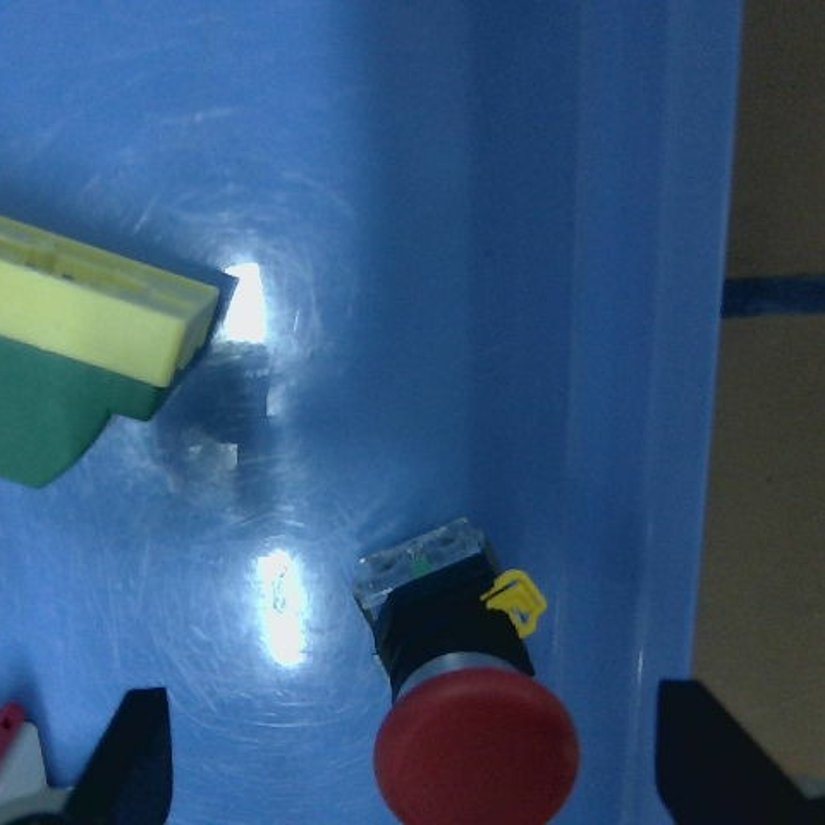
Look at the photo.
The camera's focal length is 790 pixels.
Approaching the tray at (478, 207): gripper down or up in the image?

Up.

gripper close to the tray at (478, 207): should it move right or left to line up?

Right.

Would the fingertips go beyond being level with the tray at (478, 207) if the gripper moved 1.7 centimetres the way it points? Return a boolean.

False

